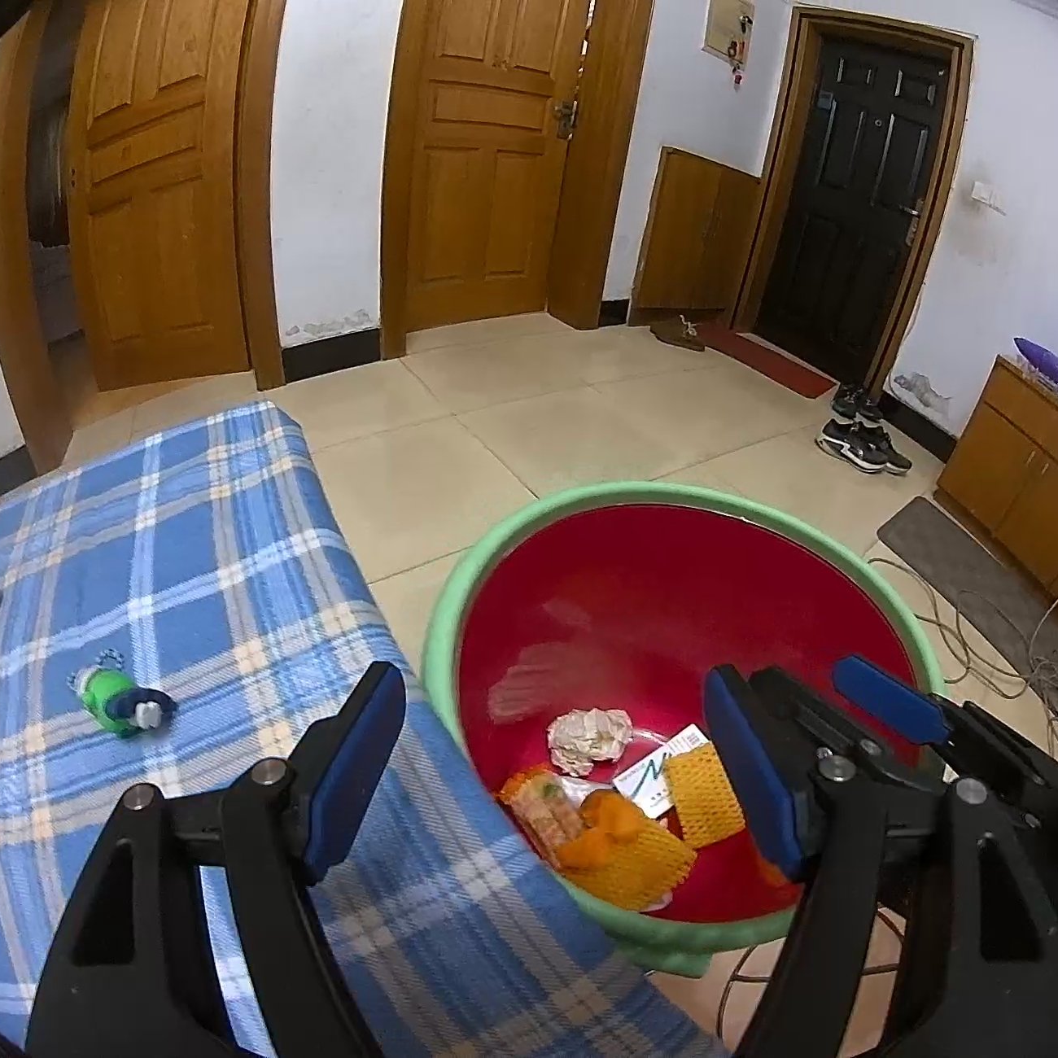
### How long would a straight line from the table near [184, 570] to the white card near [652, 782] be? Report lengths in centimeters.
approx. 36.4 cm

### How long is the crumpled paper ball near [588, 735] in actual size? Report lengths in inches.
approx. 2.9 in

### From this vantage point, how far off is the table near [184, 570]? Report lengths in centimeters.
approx. 17.7 cm

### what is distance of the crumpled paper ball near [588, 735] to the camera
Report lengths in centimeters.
approx. 37.5 cm

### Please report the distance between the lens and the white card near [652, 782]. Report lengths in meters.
approx. 0.373 m

